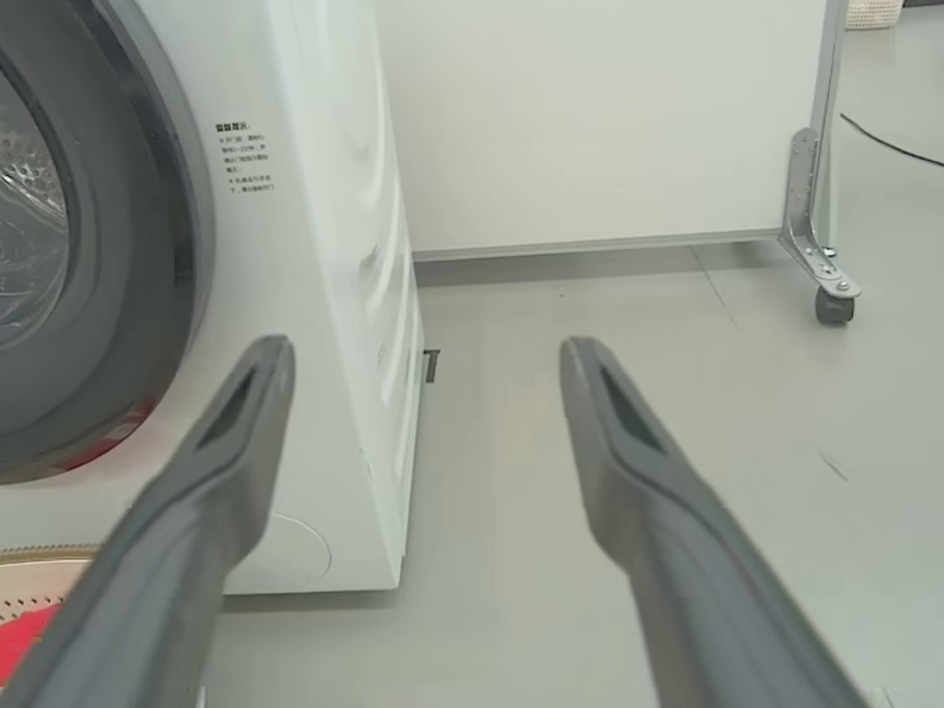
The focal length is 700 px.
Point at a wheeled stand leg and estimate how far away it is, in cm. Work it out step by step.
Position in the image: (813, 255)
Edge pixels: (791, 154), (836, 325)
Apparent size = sqrt((836 - 791)^2 + (325 - 154)^2) = 177 px
Actual size ≈ 24.2 cm
Distance from the camera = focal length * actual size / apparent size = 700 * 24.2 / 177 = 95.7 cm
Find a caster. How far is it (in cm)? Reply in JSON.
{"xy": [831, 307], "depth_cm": 89.1}
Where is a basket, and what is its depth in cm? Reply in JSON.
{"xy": [876, 3], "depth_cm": 216.6}
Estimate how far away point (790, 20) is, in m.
0.858
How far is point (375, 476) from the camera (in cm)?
55.4
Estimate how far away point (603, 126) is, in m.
0.961
